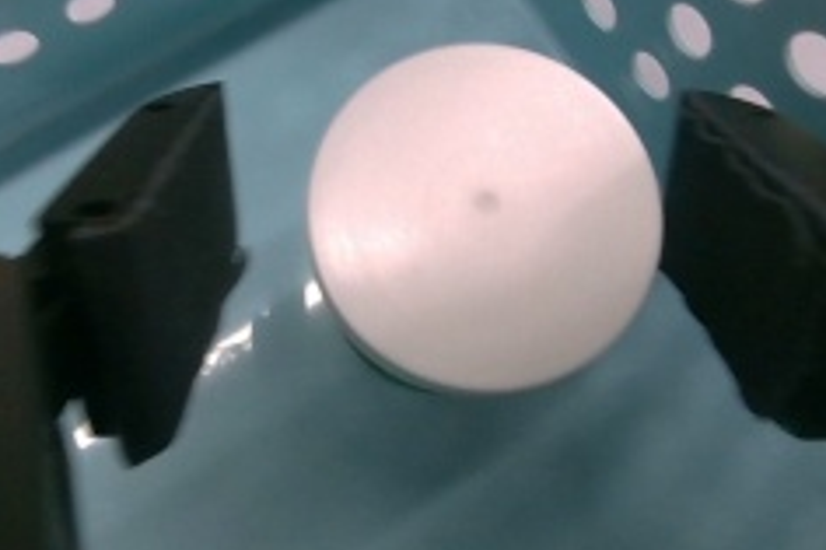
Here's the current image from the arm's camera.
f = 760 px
**Question:** How wide must the gripper open to fit around the white round container? Answer in centimetres. No need to be exact.
**Answer:** 4 cm

**Question:** Compute the depth of the white round container in camera coordinates.
Options: 5 cm | 8 cm
**Answer:** 8 cm

